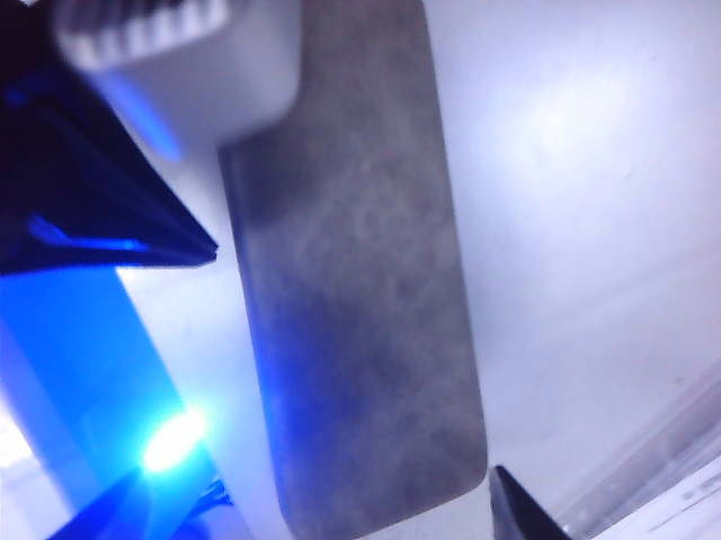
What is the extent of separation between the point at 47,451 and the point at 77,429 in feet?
0.063

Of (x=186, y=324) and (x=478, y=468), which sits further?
(x=186, y=324)

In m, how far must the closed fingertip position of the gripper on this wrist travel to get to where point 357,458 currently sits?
0.053

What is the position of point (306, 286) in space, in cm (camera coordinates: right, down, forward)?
(-1.6, 0.5, 13.9)

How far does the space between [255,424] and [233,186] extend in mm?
108

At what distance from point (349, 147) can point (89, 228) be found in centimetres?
6.8

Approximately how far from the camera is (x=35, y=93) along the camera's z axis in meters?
0.112

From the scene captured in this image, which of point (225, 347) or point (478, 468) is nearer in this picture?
point (478, 468)

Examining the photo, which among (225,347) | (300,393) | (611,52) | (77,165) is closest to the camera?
(77,165)

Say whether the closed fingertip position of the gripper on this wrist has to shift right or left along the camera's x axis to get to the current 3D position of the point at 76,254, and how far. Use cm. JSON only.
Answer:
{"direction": "left", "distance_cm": 6.3}

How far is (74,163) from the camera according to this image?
121 millimetres

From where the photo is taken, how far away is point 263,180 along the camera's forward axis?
0.446ft

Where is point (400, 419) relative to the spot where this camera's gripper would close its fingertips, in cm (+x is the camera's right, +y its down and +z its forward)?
(1.8, 0.6, 5.0)

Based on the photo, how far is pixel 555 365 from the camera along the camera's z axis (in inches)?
7.13

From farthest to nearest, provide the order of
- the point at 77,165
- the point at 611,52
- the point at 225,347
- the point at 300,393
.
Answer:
the point at 225,347 > the point at 611,52 > the point at 300,393 > the point at 77,165

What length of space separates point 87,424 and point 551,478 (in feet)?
0.621

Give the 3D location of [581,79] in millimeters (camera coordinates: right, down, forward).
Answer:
(71, -63, 170)

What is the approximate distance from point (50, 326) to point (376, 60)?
7.00 inches

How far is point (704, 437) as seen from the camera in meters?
0.173

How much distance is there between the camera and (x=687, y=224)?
16.9 cm

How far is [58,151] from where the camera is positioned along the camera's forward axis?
11.6 cm

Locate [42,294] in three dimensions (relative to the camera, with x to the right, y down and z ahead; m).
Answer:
(-0.137, 0.011, 0.216)

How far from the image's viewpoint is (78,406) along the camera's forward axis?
22.0 cm

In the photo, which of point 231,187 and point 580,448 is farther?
point 580,448

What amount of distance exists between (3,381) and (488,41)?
0.242 metres

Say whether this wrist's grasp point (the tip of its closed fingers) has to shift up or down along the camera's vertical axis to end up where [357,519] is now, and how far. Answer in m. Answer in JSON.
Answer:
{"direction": "down", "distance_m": 0.035}

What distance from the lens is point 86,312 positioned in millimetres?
214
